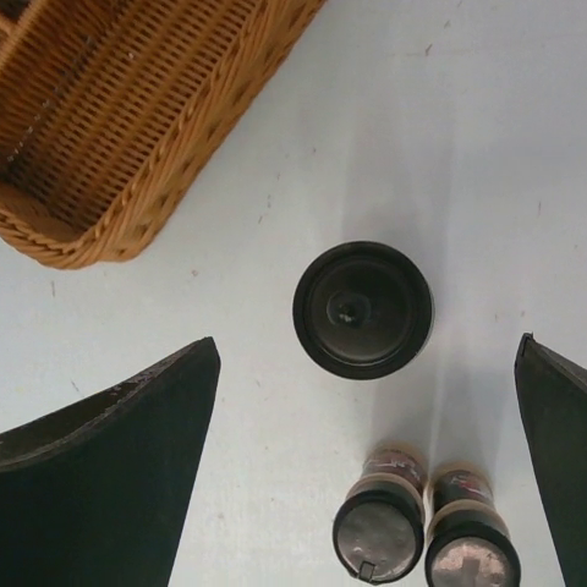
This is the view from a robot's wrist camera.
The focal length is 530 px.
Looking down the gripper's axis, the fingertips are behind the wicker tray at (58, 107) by 0.251 m.
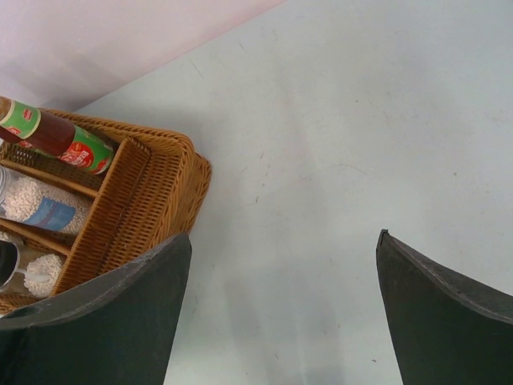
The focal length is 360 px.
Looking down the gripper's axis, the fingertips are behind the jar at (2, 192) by 0.192 m.
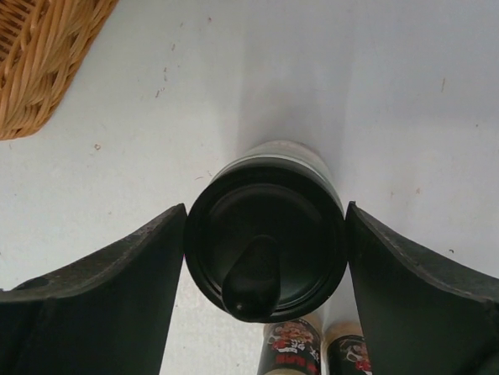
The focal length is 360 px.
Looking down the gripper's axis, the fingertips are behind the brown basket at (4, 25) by 0.138 m.
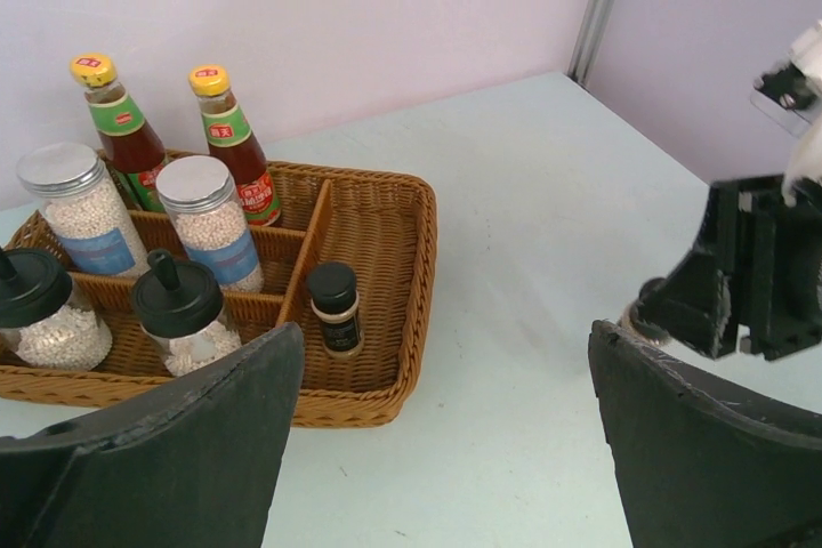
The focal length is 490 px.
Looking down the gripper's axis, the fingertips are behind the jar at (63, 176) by 0.231 m.
